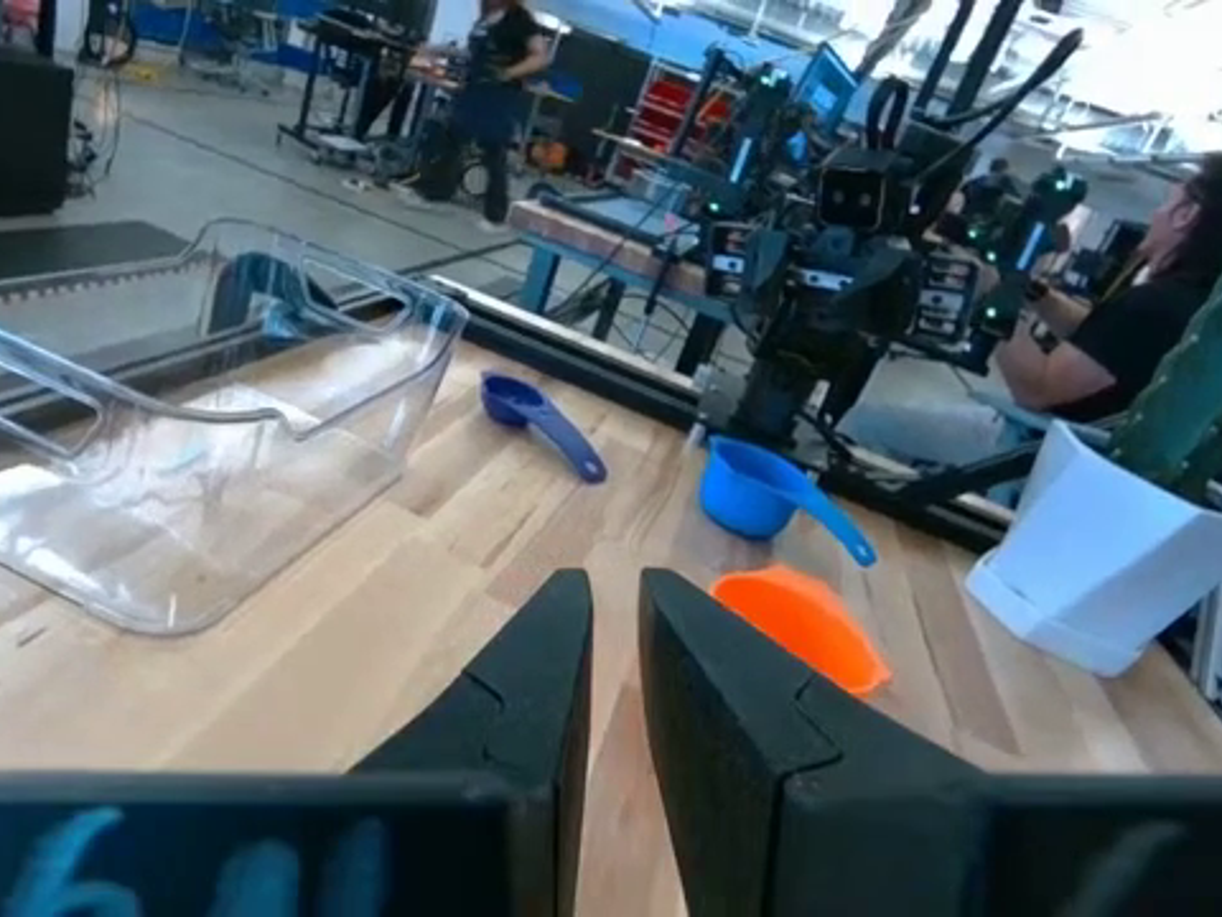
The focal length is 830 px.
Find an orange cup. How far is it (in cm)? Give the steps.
Position in the image: (782, 599)
Endpoints: (746, 574), (889, 677)
Span in the image = √((889 − 746)² + (677 − 574)²) = 176 px
Actual span ≈ 8.2 cm
Distance from the camera = focal length × actual span ÷ span in the image = 830 × 8.2 ÷ 176 = 38.7 cm
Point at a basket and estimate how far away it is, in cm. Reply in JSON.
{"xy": [138, 469], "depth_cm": 29.6}
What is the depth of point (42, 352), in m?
0.284
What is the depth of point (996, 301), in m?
0.539
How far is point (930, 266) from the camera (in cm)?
54.0
